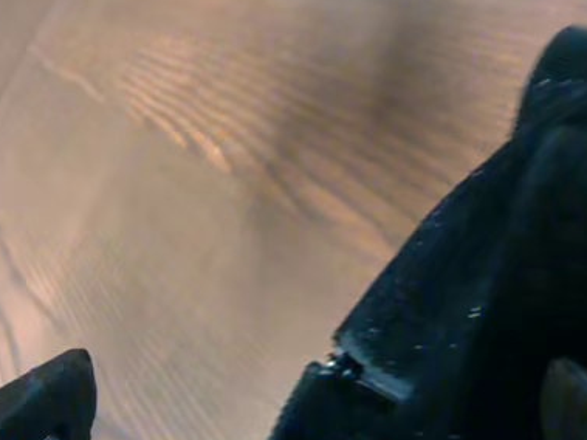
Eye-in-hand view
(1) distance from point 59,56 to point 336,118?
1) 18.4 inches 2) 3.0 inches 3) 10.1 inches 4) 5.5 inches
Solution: 1
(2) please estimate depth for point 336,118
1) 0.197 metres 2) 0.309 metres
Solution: 2
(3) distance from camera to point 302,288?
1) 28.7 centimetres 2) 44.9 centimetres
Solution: 1
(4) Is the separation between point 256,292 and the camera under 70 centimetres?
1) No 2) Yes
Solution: 2
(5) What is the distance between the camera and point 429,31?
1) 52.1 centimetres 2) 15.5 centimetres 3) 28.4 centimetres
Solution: 3
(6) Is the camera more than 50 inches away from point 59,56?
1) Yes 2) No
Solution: 2
